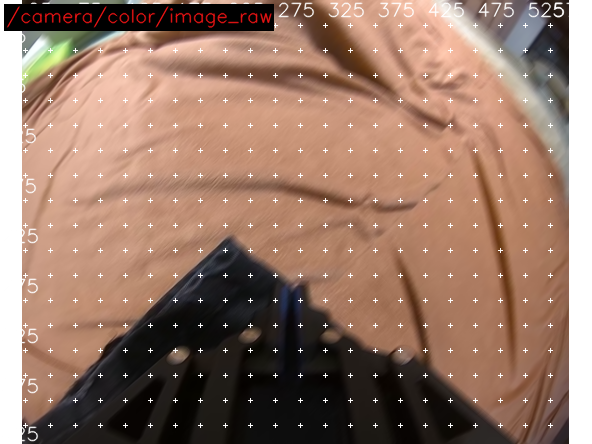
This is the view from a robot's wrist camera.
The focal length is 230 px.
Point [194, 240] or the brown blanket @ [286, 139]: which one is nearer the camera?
point [194, 240]

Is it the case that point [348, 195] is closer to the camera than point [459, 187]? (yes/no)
yes

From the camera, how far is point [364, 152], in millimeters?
168

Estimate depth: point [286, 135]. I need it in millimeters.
159

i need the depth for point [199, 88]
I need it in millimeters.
162

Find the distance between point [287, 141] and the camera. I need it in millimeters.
157

